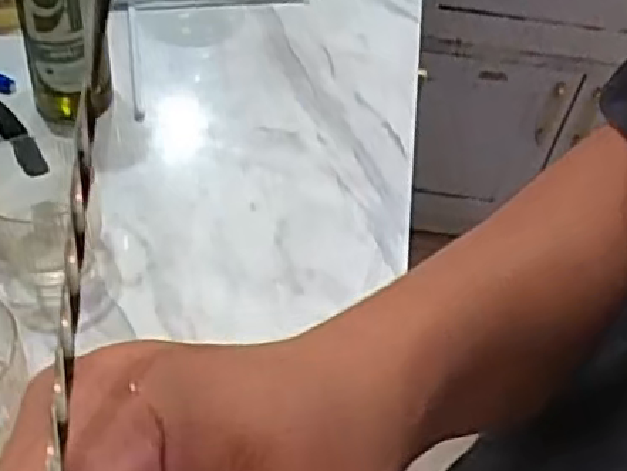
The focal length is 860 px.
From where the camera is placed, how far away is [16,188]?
2.197 feet

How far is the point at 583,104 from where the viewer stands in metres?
1.471

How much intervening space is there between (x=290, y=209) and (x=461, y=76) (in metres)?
0.811

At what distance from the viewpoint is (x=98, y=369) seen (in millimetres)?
181

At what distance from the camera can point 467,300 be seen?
266 mm

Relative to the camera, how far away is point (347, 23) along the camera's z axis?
87.6cm

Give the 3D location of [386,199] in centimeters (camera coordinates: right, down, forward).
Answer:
(6.2, -3.1, 74.4)

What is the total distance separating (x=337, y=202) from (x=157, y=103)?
19.8 cm

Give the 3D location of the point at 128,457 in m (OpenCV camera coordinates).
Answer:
(-0.037, 0.044, 0.173)

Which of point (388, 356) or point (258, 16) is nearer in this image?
point (388, 356)

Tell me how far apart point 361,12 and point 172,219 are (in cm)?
32.4

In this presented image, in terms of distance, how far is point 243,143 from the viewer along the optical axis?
78.2cm

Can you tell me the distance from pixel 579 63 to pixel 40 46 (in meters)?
0.987

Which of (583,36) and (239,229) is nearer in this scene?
(239,229)

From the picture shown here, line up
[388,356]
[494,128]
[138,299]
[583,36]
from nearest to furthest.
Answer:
[388,356] < [138,299] < [583,36] < [494,128]

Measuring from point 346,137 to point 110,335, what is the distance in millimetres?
279

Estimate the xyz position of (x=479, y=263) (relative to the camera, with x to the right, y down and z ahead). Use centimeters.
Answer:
(5.3, 0.9, 28.1)

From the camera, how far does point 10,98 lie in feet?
2.552

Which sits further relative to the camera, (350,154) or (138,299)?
(350,154)

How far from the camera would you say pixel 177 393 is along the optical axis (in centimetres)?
18.4

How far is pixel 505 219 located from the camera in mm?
322

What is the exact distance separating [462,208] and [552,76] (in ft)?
1.061

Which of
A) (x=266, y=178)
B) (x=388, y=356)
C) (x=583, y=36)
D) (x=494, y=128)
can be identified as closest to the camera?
(x=388, y=356)
